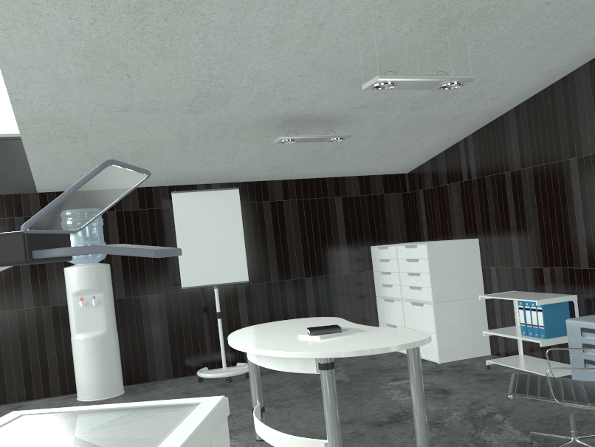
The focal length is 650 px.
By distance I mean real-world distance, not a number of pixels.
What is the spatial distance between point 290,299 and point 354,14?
400 cm

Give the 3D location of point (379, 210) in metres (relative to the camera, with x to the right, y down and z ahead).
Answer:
(0.96, -0.14, 7.57)

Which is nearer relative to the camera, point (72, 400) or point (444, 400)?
point (444, 400)

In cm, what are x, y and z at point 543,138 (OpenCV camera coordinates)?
(206, -71, 543)

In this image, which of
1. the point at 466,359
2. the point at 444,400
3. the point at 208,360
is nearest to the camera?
the point at 444,400

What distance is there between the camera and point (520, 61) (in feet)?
15.5

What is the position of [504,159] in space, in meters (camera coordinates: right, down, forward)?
(1.90, -0.59, 5.94)

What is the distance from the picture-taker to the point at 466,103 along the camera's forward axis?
5.49m

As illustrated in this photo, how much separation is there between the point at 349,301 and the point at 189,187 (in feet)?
7.16

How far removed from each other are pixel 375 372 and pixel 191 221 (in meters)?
2.31

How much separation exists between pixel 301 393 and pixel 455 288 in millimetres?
1868

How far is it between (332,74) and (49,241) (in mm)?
3392

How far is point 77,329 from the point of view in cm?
610

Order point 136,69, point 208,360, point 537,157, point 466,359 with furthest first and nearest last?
point 208,360, point 466,359, point 537,157, point 136,69

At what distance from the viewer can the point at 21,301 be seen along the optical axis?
6.33 m

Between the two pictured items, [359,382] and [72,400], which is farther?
[72,400]

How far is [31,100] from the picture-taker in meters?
4.30

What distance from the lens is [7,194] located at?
636 cm

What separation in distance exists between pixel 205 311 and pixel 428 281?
234 cm

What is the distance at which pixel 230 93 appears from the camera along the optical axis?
4623mm

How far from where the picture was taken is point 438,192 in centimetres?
709

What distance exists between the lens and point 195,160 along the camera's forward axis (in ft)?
20.0

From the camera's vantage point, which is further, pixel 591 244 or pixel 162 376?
pixel 162 376
